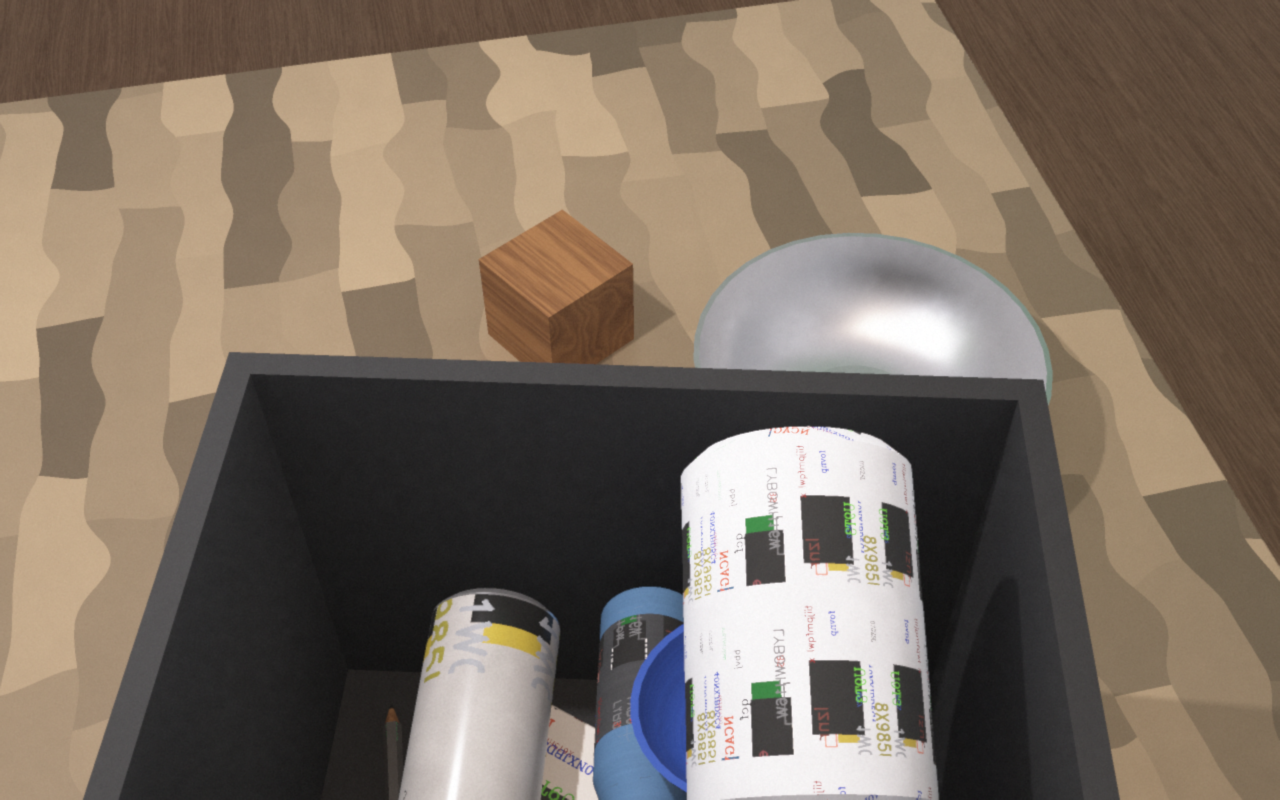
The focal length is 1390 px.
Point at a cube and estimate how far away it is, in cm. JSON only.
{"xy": [558, 294], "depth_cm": 75.8}
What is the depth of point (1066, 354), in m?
0.81
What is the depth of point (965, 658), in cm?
57.7
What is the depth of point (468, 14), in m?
2.56
